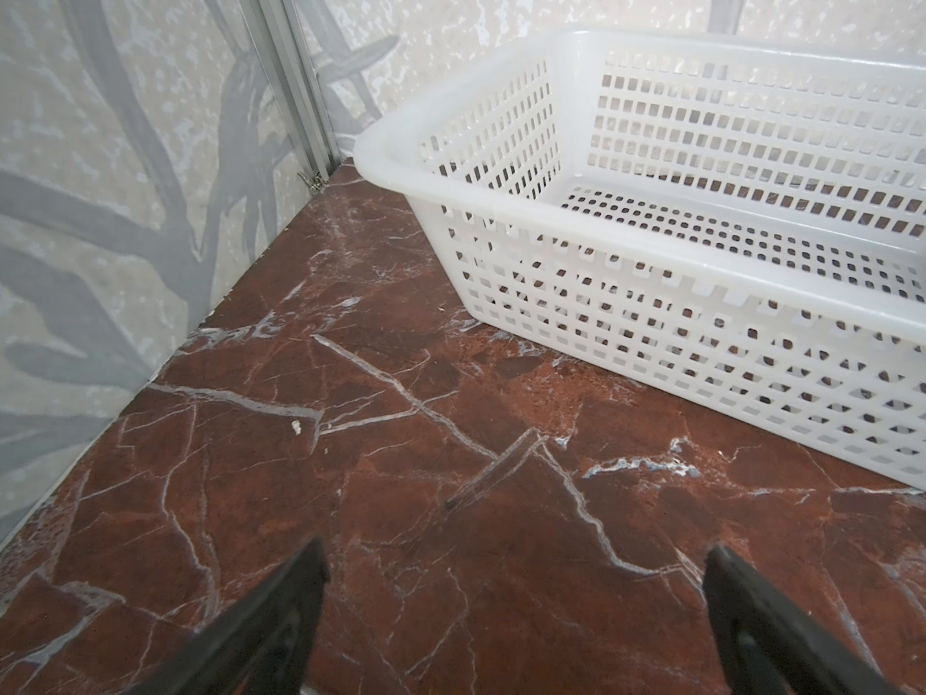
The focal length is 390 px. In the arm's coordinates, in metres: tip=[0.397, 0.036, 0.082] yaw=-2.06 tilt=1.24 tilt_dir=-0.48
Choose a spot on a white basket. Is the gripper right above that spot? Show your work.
White basket: at (779, 230)
Going straight down, the gripper lands at: (513, 636)
Offset right in the image ≈ 0.213 m
Offset up in the image ≈ 0.247 m
Image right, in the arm's axes = (cos(yaw), sin(yaw)) = (cos(-2.06), sin(-2.06)) = (-0.470, -0.883)
Image up, in the arm's axes = (-sin(yaw), cos(yaw)) = (0.883, -0.470)
Move = offset right · image right + offset up · image up = 0.213 · (-0.470, -0.883) + 0.247 · (0.883, -0.470) = (0.118, -0.304) m
New position = tip + move = (0.397, 0.036) + (0.118, -0.304) = (0.515, -0.268) m
Length of the move = √(0.118² + (-0.304)²) = 0.326 m
Lined up (within 0.02 m)? 0.326 ≥ 0.02, so no
